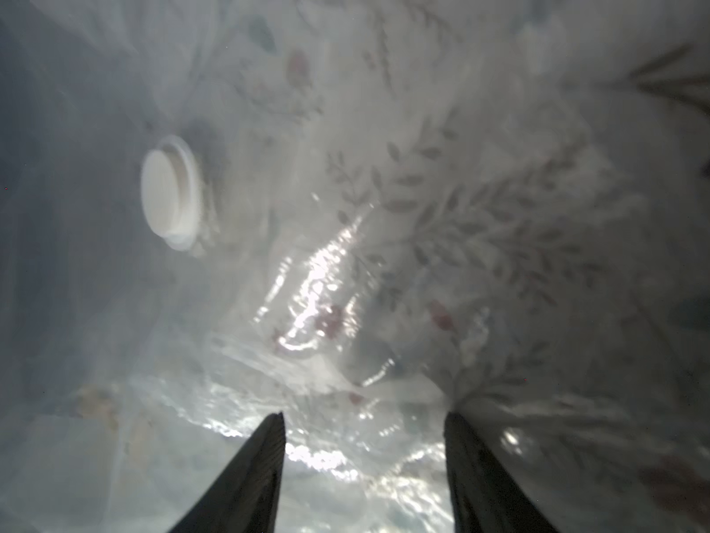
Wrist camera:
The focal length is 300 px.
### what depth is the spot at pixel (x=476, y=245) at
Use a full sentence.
In camera coordinates, the spot at pixel (x=476, y=245) has a depth of 8.5 centimetres.

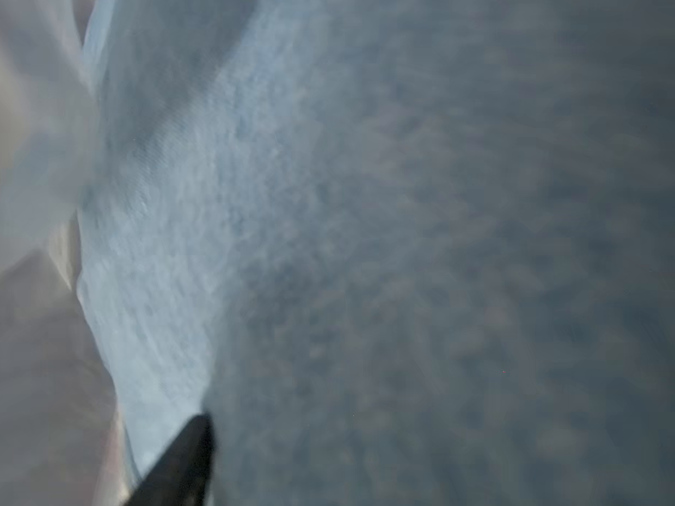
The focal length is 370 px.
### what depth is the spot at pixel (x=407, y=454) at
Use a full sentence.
In camera coordinates, the spot at pixel (x=407, y=454) has a depth of 6.1 centimetres.

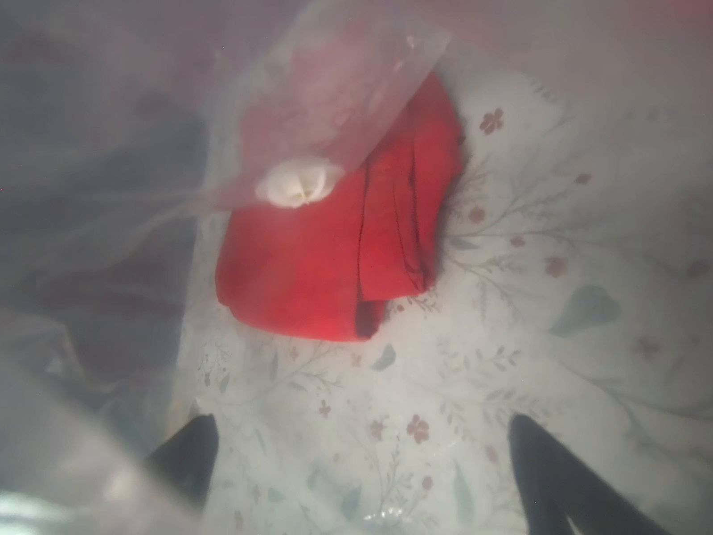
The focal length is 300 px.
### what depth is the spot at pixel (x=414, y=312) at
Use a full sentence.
In camera coordinates, the spot at pixel (x=414, y=312) has a depth of 22.3 centimetres.

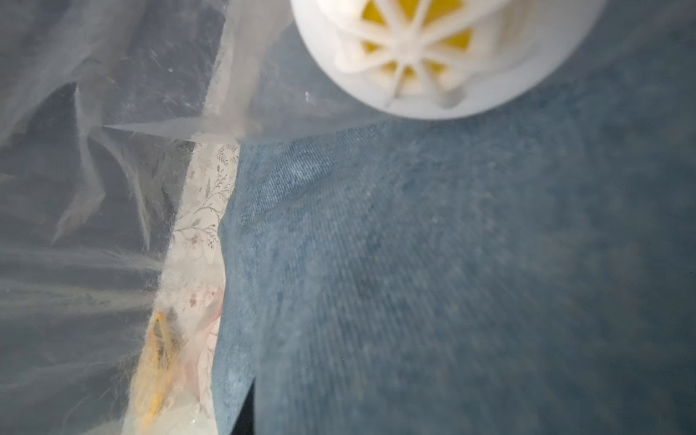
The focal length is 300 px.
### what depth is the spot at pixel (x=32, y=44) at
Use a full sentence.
In camera coordinates, the spot at pixel (x=32, y=44) has a depth of 33.7 centimetres.

